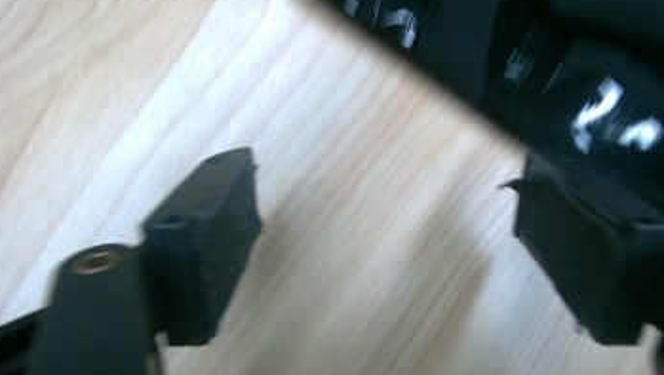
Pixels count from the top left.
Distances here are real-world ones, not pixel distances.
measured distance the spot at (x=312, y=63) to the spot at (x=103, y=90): 6.2 cm.
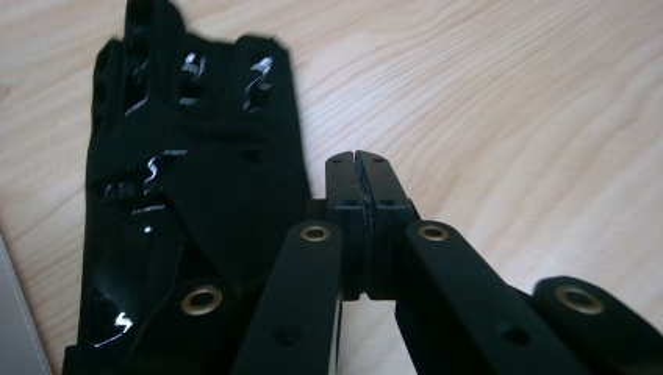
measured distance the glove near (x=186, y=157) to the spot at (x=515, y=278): 15.6 cm.
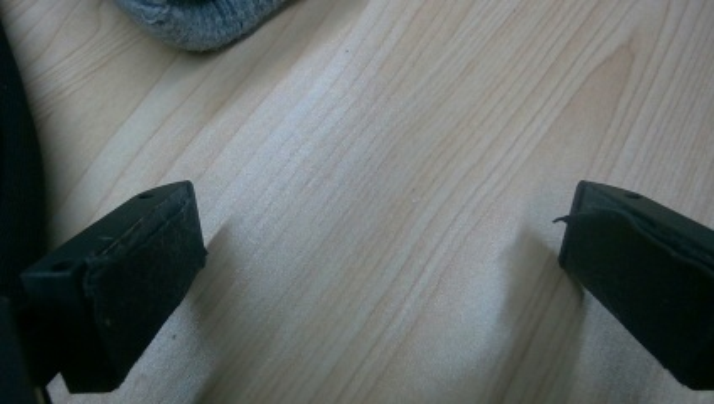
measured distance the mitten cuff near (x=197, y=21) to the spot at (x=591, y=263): 12.2 cm.
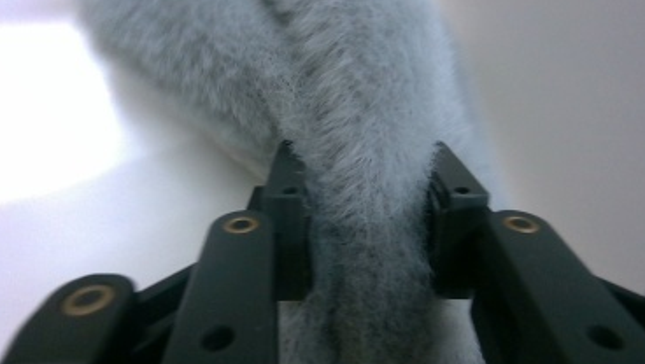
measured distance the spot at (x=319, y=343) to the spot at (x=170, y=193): 7.8 cm.
